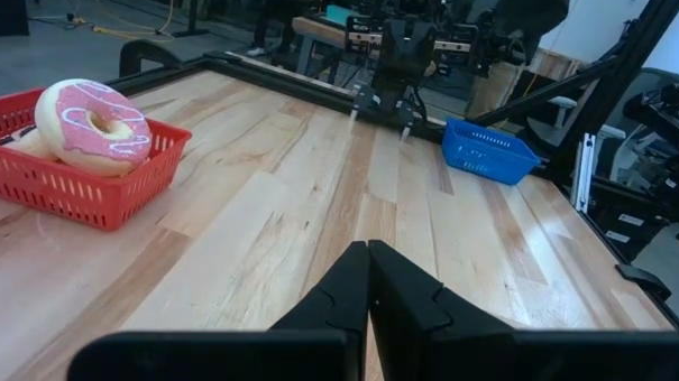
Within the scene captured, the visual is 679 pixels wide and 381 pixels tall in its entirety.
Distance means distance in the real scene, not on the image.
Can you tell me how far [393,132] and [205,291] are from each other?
0.53 metres

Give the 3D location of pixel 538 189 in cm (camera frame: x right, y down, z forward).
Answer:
(36.1, -0.1, 66.1)

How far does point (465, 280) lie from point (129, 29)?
15.149ft

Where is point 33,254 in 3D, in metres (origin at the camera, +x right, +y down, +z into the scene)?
(-0.215, 0.045, 0.250)

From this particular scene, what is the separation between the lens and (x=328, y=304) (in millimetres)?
67

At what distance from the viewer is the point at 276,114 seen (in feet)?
2.02

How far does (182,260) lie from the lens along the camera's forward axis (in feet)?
0.93

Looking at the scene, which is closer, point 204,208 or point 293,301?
point 293,301

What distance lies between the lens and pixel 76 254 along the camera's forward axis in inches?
10.26

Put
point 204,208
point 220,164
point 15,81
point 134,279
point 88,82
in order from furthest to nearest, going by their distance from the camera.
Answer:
point 15,81, point 220,164, point 204,208, point 88,82, point 134,279

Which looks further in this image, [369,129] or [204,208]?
[369,129]

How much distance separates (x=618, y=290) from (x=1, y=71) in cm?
336.5

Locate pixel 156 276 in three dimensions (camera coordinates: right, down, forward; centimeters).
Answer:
(-13.5, 6.3, 26.5)

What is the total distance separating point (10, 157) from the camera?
0.25m

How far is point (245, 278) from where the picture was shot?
0.29m

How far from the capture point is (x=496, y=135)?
2.252ft

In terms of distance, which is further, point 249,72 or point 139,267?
point 249,72

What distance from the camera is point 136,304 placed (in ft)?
0.79

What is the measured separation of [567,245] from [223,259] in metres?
0.46

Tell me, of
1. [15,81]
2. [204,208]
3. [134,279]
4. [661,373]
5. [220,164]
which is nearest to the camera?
[661,373]

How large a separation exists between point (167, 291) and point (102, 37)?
170.12 inches

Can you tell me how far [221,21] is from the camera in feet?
15.22

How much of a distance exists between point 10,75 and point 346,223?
3.04 m
